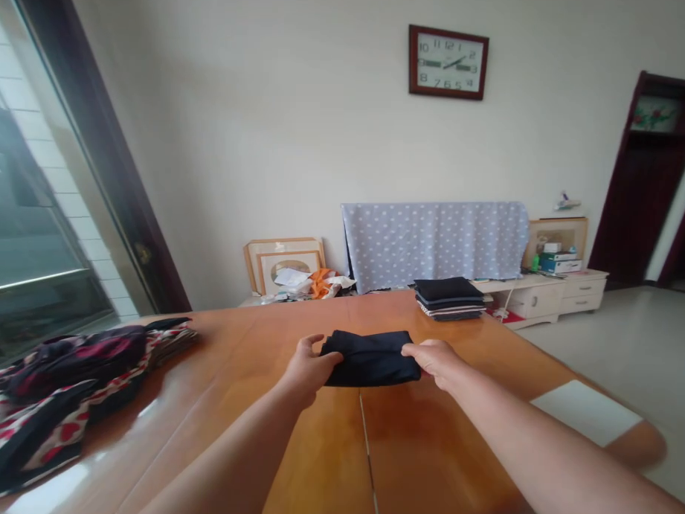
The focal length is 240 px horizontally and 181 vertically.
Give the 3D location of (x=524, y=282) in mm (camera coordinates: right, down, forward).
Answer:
(1371, 252, 1542)

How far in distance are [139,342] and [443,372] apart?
725mm

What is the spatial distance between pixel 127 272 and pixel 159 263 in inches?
6.42

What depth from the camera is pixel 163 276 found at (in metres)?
1.564

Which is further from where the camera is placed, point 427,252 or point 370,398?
point 427,252

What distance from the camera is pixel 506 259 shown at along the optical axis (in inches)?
63.45

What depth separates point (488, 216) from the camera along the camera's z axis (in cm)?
149.9

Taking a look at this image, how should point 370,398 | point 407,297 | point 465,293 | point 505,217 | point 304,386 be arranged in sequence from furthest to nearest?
point 505,217, point 407,297, point 465,293, point 370,398, point 304,386

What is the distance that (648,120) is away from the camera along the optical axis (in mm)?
1562

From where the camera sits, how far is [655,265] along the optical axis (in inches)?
80.07

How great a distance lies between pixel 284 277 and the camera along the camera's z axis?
67.35 inches

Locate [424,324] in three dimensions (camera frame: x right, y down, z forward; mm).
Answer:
(248, 273, 672)

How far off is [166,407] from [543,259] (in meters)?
2.419

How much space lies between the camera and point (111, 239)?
4.914 ft

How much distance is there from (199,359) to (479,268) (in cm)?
165.2

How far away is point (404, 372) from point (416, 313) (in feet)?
1.374

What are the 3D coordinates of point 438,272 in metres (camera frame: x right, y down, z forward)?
(0.686, 0.149, 1.578)

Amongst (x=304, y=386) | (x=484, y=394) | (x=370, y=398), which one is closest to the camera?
(x=484, y=394)

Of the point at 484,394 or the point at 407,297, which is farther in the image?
the point at 407,297

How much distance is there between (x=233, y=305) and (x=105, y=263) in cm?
69.8

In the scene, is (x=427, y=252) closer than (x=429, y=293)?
No

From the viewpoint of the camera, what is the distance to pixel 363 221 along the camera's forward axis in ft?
4.686

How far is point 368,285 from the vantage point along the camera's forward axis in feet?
5.101
